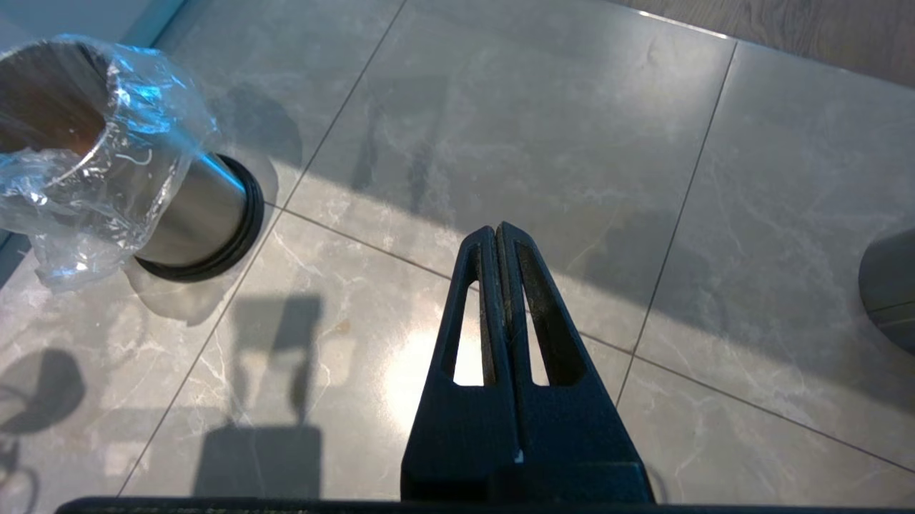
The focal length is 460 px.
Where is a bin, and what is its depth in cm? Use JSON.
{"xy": [108, 157], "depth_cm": 46.1}
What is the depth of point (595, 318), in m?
0.656
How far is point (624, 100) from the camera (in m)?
0.754
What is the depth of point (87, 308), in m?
0.710
